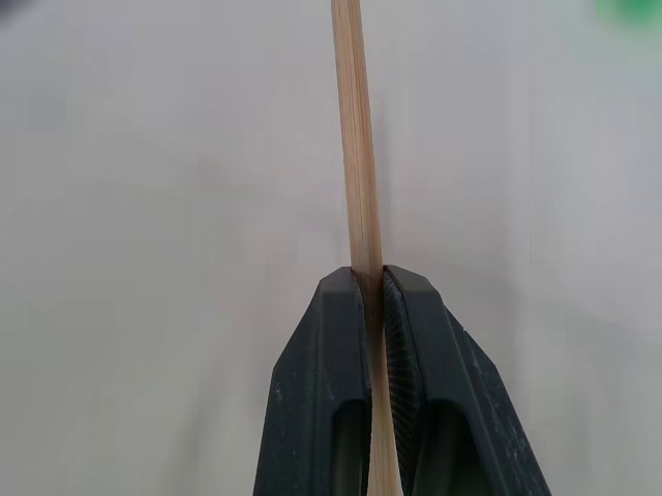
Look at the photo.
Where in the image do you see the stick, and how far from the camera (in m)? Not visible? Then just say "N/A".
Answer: (356, 155), 0.101 metres
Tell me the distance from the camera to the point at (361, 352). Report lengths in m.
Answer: Around 0.065 metres.
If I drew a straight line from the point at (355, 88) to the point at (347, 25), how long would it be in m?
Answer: Around 0.018 metres.
